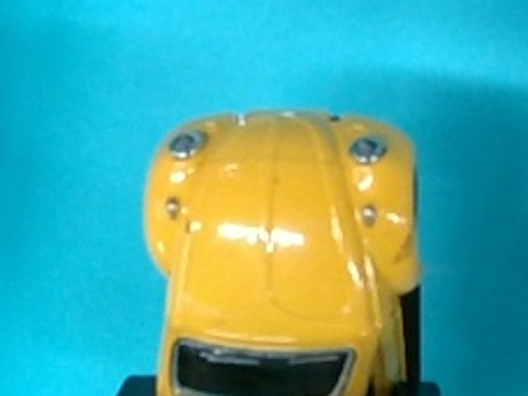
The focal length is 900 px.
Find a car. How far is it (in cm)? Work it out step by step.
Pixel: (274, 343)
Opposite edges: (155, 390), (412, 383)
Size in pixels = sqrt((412 - 155)^2 + (390 - 383)^2) = 257 px
Actual size: about 4.4 cm
Depth = focal length * actual size / size in pixels = 900 * 4.4 / 257 = 15.4 cm
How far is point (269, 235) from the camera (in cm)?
14.4
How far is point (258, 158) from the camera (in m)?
0.149
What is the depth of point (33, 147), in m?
0.275
